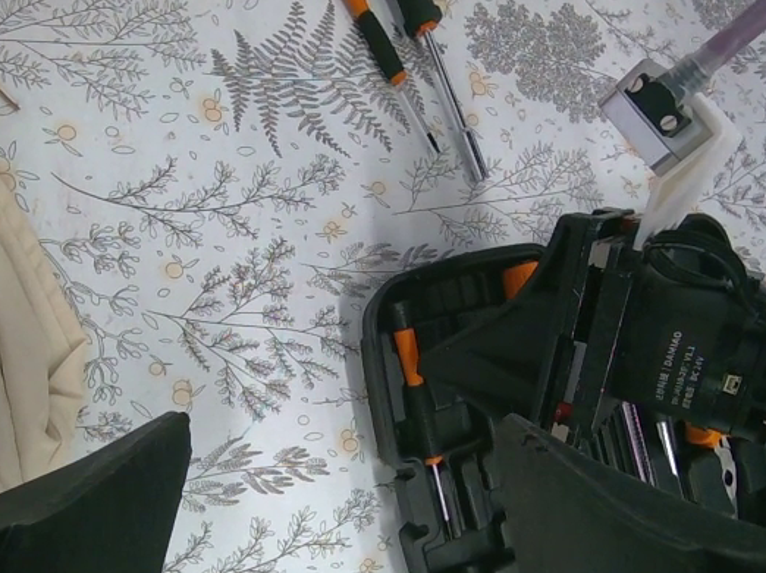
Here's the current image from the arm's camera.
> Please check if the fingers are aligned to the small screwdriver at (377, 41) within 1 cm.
No.
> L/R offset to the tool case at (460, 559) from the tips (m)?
Right: 0.07 m.
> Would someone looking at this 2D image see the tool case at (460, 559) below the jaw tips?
Yes.
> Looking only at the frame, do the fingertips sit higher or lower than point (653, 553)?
Higher.
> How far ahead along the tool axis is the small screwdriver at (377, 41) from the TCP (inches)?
Roughly 11 in.
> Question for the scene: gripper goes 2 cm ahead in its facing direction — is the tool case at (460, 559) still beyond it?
Yes.
